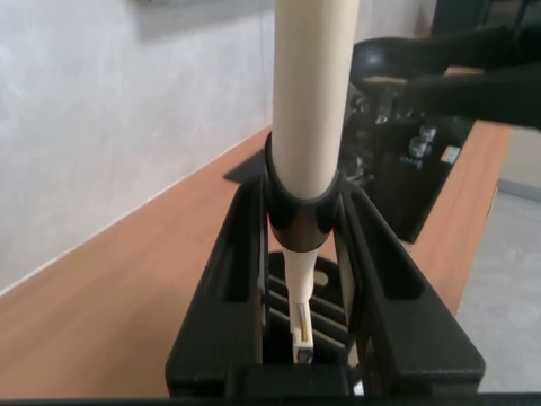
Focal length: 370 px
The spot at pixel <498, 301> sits 1.48 m from the camera.
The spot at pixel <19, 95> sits 0.52 m from the camera.
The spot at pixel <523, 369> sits 1.25 m from the camera.
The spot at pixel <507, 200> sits 2.02 m from the camera.
